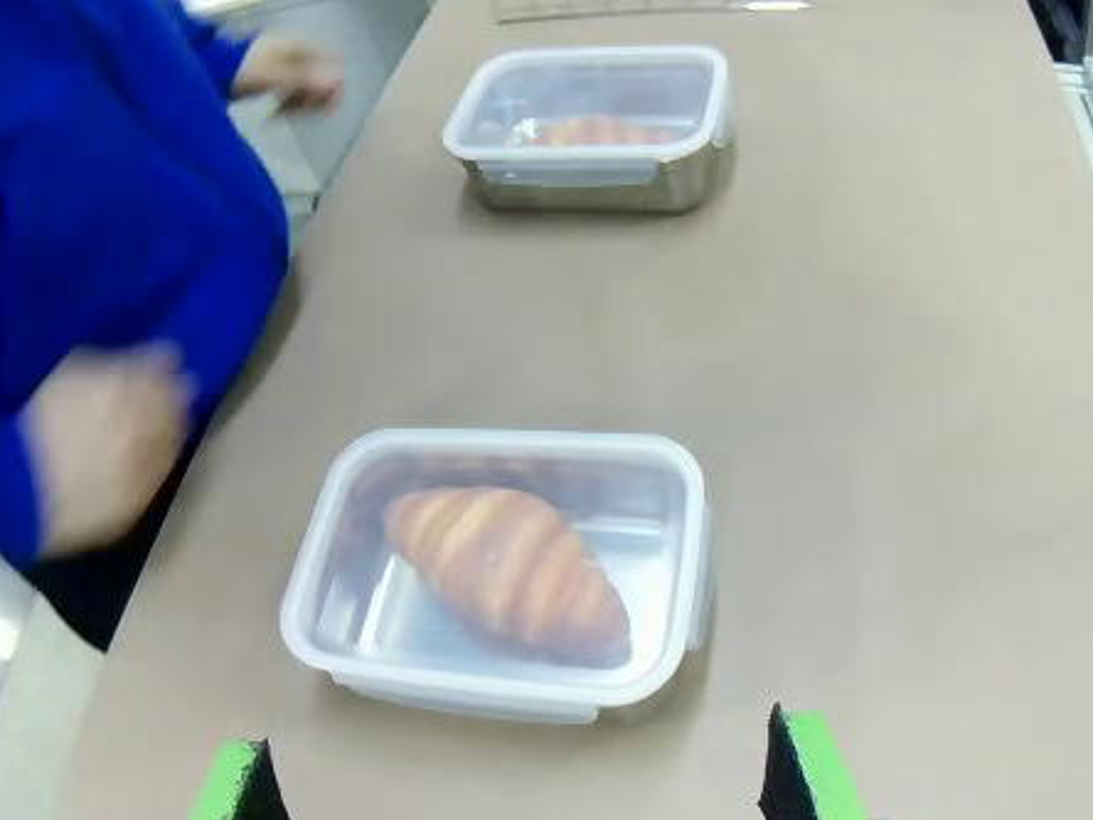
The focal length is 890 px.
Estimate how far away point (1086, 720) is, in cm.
34.4
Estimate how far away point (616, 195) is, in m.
0.579
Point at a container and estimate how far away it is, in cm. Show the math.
Location: (363, 619)
Edge pixels: (292, 569), (708, 582)
Size in the image = sqrt((708 - 292)^2 + (582 - 569)^2) = 416 px
Real size ≈ 19.5 cm
Distance from the camera = focal length * real size / size in the image = 890 * 19.5 / 416 = 41.7 cm
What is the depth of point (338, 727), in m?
0.440
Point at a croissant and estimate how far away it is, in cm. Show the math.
Location: (498, 557)
Edge pixels: (467, 621), (564, 523)
Size in the image = sqrt((564 - 467)^2 + (621 - 523)^2) = 138 px
Real size ≈ 6.6 cm
Distance from the camera = focal length * real size / size in the image = 890 * 6.6 / 138 = 42.6 cm
